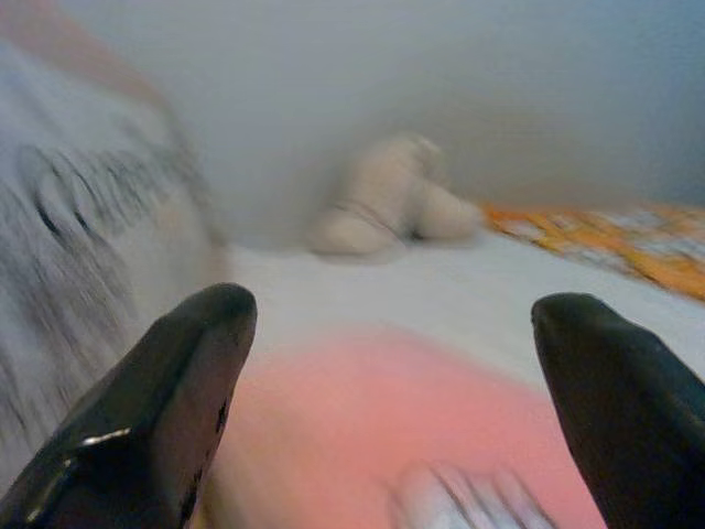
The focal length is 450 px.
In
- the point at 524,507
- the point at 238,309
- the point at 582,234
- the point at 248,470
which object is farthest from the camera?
the point at 582,234

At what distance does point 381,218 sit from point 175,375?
43.79 inches

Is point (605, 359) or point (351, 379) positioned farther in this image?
point (351, 379)

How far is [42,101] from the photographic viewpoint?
0.348m

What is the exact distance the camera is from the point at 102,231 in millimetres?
372

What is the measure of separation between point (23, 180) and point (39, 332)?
0.104 meters

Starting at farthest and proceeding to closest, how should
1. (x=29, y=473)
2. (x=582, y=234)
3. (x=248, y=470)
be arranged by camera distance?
(x=582, y=234) > (x=248, y=470) > (x=29, y=473)

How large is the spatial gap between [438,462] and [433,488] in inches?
0.75

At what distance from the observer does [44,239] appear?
270 millimetres

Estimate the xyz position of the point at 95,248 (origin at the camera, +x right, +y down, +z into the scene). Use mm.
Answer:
(-198, -13, 341)

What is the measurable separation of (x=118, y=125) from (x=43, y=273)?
369 millimetres

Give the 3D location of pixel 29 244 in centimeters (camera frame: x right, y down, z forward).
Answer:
(-18.3, -1.2, 25.1)

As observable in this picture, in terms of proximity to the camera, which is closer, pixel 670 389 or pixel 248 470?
pixel 670 389

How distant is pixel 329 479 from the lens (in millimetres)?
247

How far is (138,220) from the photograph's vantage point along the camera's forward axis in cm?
49.6

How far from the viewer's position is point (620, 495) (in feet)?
0.233

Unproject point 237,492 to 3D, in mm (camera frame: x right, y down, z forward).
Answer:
(-77, 150, 294)

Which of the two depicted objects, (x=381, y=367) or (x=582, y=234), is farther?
(x=582, y=234)

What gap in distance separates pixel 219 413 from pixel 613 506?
0.231ft

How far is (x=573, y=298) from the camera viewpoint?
9.6cm

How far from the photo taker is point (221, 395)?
86mm

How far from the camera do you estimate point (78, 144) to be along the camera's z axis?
39.1cm

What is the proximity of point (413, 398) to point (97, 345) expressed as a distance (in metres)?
0.215
